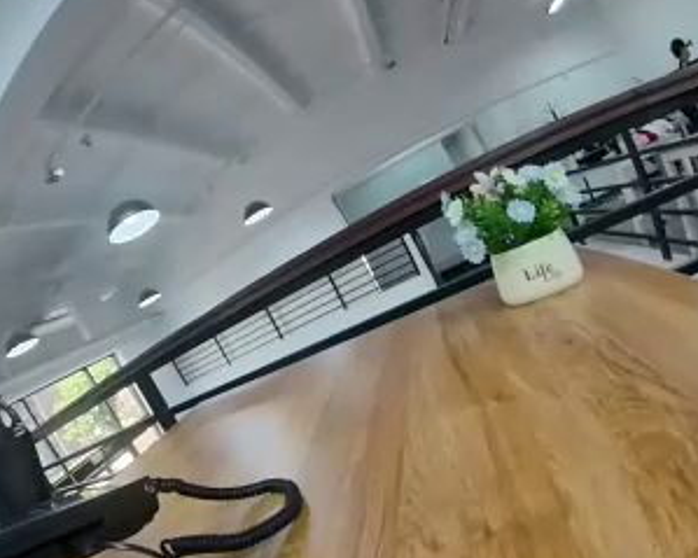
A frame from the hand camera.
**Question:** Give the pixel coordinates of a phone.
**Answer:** (31, 538)

